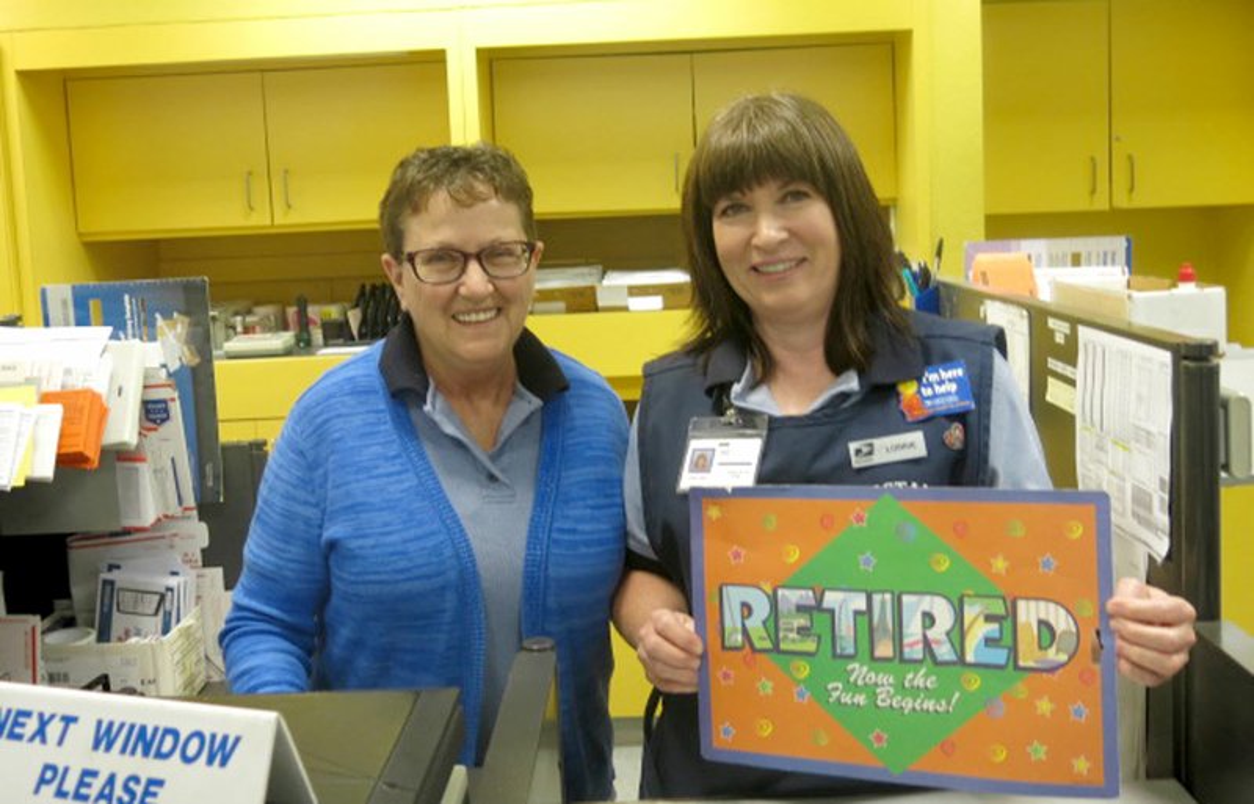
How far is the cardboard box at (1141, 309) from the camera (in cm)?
158.4
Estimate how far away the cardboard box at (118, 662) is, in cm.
189.9
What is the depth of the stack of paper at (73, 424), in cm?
167.4
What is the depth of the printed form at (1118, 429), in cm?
124.1
